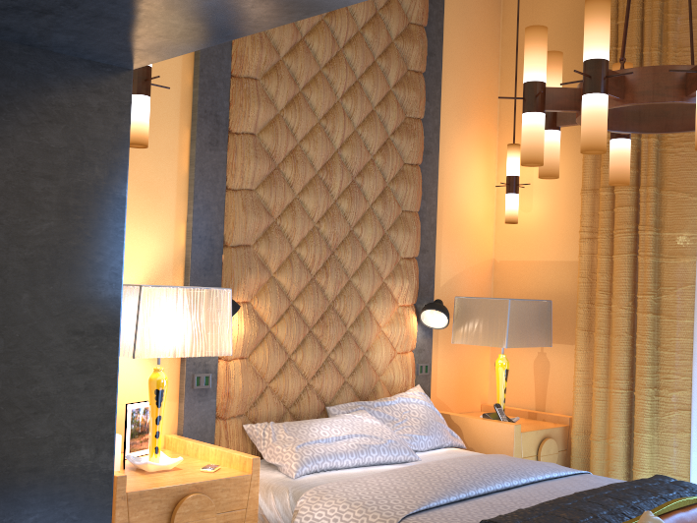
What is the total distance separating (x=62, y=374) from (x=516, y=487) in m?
2.41

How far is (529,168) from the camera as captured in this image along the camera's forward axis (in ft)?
19.7

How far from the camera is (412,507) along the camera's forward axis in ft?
11.8

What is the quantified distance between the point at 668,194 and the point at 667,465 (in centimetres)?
157

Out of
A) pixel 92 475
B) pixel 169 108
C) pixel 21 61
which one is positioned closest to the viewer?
pixel 21 61

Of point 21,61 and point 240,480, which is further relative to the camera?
point 240,480

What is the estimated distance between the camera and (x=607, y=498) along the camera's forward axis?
3.68 meters

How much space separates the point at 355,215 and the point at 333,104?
65 cm

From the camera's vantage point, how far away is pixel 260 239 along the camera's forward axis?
460 centimetres

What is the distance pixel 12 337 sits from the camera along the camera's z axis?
2458mm

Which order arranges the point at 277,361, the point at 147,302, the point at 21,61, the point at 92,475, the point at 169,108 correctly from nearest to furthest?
1. the point at 21,61
2. the point at 92,475
3. the point at 147,302
4. the point at 169,108
5. the point at 277,361

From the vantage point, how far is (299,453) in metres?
4.24

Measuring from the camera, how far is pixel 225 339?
12.5ft

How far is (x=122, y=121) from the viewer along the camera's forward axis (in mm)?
2703

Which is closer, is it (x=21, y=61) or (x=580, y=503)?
(x=21, y=61)

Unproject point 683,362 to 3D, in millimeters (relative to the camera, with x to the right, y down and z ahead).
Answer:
(1917, 577, 5035)

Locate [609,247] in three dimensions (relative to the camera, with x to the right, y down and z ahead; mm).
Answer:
(1585, -87, 5343)

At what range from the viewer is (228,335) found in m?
3.82

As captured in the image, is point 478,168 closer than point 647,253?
No

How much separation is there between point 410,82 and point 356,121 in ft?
1.80

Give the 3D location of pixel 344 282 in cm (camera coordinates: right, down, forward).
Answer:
(-2, 12, 502)

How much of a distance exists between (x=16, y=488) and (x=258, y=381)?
2151mm

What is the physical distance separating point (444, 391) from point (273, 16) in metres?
4.03
